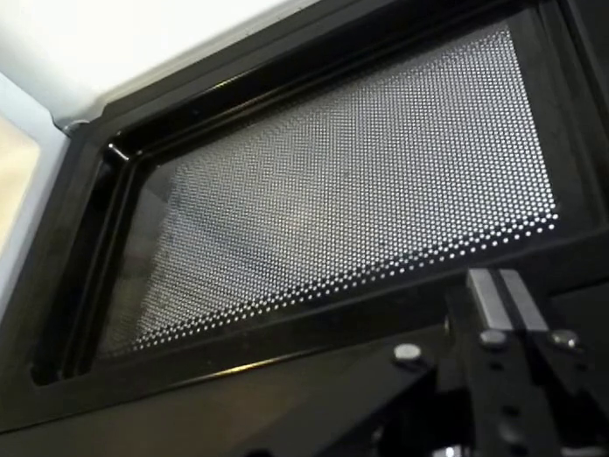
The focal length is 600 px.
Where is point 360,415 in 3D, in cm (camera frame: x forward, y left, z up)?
(10.2, -1.0, -3.2)

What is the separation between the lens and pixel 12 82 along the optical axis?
1.326 ft

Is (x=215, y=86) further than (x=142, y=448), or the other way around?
(x=215, y=86)

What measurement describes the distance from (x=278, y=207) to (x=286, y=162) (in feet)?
0.09

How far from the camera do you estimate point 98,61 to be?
391 mm

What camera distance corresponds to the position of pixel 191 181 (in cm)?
35.0

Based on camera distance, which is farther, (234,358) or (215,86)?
(215,86)

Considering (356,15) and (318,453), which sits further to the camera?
(356,15)

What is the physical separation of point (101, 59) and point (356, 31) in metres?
0.17

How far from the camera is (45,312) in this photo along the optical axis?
31.1cm

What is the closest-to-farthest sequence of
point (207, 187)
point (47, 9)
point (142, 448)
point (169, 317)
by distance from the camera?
point (142, 448)
point (169, 317)
point (207, 187)
point (47, 9)

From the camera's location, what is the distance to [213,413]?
21.4 cm

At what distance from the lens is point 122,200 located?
365 millimetres

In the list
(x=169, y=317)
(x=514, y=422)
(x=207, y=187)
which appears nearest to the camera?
(x=514, y=422)

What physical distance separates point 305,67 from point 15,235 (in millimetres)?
186

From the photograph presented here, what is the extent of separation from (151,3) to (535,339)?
309 mm

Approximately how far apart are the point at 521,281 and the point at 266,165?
0.19m

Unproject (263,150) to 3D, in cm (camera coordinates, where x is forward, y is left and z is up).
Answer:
(33.1, 2.1, 4.2)

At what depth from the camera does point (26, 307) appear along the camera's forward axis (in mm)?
321

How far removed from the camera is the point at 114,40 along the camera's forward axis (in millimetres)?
377

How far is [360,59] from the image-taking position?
318 millimetres

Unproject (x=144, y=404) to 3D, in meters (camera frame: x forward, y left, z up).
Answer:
(0.237, 0.060, -0.068)

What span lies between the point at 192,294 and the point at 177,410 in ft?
0.27
